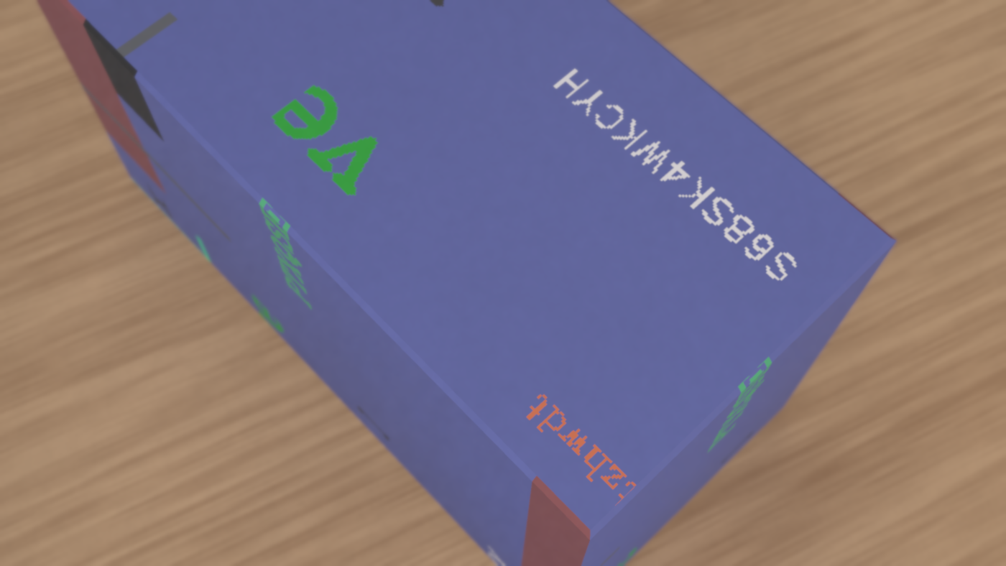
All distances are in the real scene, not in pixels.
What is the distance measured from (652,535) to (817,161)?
92mm

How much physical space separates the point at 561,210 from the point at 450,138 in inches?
0.79

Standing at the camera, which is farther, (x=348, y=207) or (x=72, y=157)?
(x=72, y=157)

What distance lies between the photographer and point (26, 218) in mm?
258

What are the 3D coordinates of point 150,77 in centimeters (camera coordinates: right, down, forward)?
(-5.3, -3.1, 18.4)

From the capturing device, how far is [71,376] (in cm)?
24.4

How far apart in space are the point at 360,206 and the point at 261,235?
2.4 centimetres

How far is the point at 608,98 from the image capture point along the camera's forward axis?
0.184 m

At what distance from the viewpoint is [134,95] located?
0.641 feet

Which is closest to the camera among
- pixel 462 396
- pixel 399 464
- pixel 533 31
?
pixel 462 396

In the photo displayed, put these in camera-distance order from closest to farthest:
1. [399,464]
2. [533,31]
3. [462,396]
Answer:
[462,396], [533,31], [399,464]

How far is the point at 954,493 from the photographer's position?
0.237 m

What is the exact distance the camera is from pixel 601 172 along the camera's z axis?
0.179 meters

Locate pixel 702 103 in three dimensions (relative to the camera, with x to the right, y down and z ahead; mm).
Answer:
(30, -27, 184)

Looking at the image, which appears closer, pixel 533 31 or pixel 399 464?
pixel 533 31

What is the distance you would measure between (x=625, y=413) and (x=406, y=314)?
33mm

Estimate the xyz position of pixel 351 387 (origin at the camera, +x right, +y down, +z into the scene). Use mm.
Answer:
(-27, 19, 222)

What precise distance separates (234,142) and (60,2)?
0.128ft

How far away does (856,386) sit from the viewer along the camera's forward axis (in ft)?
0.805

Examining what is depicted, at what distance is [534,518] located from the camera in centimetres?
17.4

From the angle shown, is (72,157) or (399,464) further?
(72,157)

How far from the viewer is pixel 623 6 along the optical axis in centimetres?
28.3

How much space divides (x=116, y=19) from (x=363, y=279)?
0.193 feet
